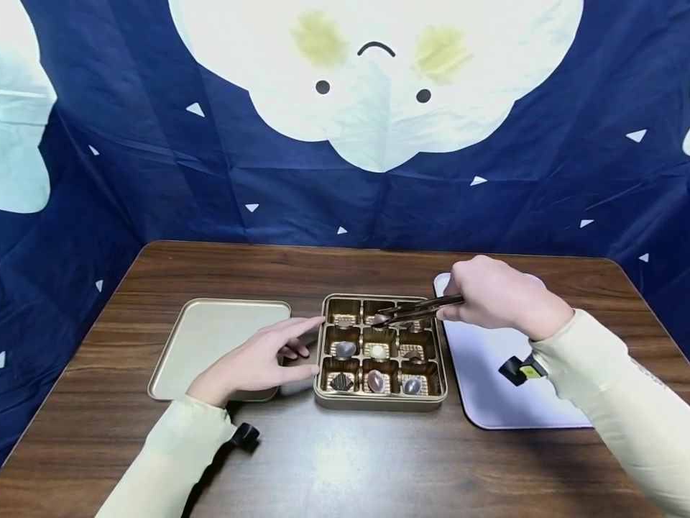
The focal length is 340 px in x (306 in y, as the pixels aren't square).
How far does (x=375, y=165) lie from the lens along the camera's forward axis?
0.541 m

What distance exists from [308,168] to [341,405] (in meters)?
0.411

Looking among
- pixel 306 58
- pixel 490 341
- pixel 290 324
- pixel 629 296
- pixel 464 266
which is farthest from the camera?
pixel 629 296

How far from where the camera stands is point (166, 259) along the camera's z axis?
0.686 metres

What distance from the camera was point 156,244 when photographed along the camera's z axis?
2.327 feet

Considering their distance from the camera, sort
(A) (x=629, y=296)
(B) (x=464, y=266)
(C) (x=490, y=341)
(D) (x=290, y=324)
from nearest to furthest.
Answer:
1. (B) (x=464, y=266)
2. (D) (x=290, y=324)
3. (C) (x=490, y=341)
4. (A) (x=629, y=296)

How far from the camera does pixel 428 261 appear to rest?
2.361 ft

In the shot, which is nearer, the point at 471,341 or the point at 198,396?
the point at 198,396

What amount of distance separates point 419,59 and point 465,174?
8.18 inches

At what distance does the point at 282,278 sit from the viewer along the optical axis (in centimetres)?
66.5

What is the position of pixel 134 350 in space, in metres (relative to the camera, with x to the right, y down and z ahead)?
(-0.337, 0.162, 0.554)

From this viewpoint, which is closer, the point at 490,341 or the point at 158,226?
the point at 490,341

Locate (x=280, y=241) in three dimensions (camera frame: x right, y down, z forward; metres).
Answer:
(-0.136, -0.042, 0.717)

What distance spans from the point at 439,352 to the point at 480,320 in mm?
163

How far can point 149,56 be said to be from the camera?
0.427 meters

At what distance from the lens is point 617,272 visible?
2.250 feet

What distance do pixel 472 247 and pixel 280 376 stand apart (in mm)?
508

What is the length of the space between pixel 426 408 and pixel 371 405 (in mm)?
80

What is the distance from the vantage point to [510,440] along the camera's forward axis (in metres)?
0.471

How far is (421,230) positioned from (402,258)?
0.086 meters

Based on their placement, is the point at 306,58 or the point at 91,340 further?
the point at 91,340

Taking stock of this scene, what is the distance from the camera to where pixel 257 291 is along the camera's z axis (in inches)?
25.34

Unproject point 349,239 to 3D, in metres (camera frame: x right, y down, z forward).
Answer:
(0.010, -0.046, 0.702)
